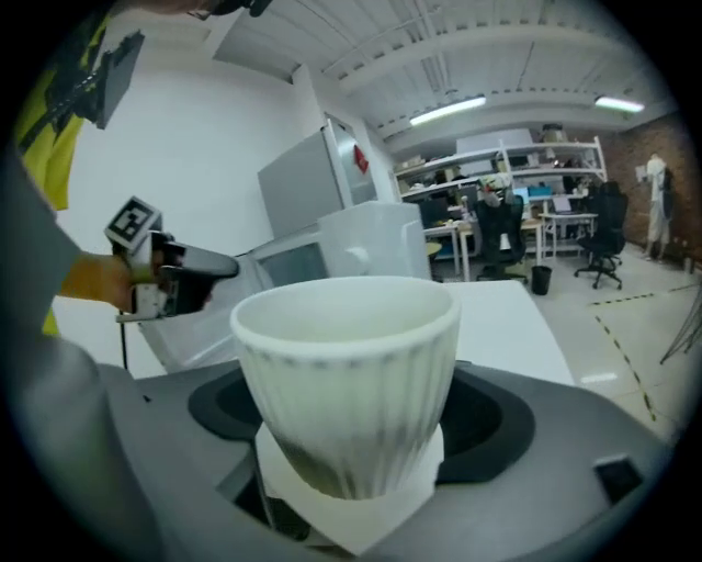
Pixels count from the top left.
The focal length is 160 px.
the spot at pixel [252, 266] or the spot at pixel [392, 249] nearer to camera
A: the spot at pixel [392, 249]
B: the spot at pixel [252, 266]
A
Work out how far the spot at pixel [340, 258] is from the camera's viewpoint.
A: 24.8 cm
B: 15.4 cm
A
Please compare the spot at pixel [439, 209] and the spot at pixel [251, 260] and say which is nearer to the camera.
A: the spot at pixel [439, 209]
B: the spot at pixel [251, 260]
B
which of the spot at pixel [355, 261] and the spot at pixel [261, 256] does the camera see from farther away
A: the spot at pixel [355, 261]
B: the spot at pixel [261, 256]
B
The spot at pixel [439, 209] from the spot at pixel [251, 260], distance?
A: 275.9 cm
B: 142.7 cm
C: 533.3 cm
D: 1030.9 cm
A
